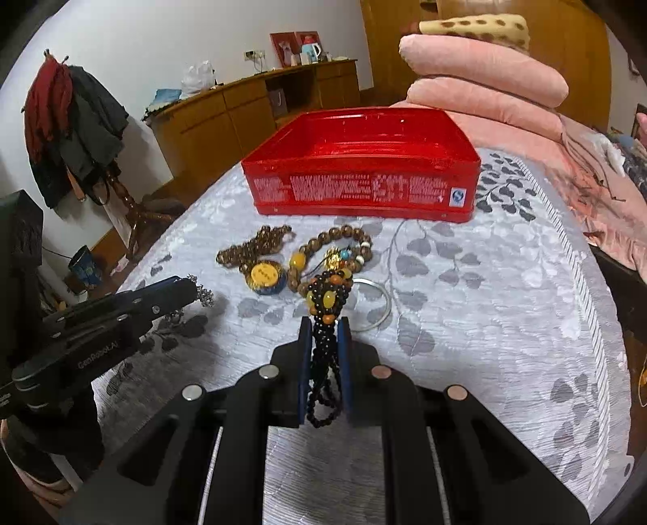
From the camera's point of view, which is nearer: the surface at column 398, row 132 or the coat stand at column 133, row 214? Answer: The surface at column 398, row 132.
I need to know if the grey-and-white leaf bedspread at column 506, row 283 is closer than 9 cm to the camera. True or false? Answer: False.
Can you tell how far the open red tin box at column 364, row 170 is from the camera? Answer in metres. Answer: 0.210 m.
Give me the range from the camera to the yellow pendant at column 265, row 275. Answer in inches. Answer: 8.0 in.
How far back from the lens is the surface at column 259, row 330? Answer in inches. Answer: 6.9 in.
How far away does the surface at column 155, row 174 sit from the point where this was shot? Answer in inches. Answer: 57.2 in.
